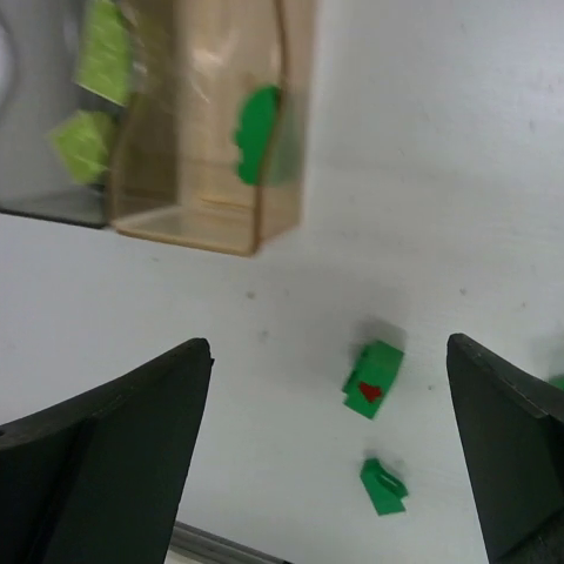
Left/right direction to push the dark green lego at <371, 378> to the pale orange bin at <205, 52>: left.
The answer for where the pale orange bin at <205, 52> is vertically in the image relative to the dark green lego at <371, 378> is up.
